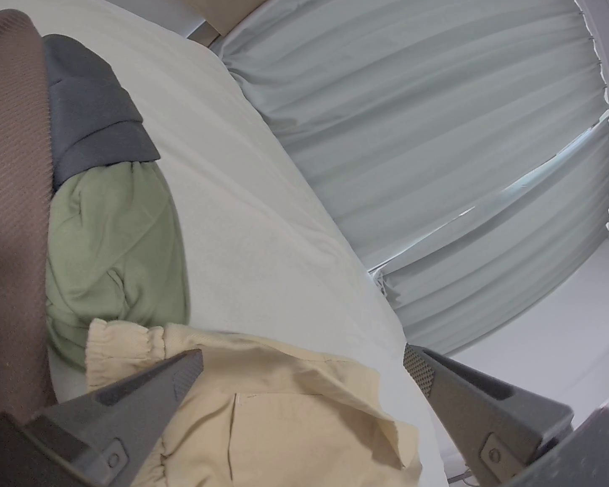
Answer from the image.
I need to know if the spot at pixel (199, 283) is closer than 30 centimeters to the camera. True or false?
true
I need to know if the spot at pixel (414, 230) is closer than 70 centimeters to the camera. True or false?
false
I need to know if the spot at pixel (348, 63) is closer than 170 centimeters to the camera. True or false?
true
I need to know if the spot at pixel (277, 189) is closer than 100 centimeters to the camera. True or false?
true
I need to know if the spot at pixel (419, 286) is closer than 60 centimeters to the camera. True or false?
false
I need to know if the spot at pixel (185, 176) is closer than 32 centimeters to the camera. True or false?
true
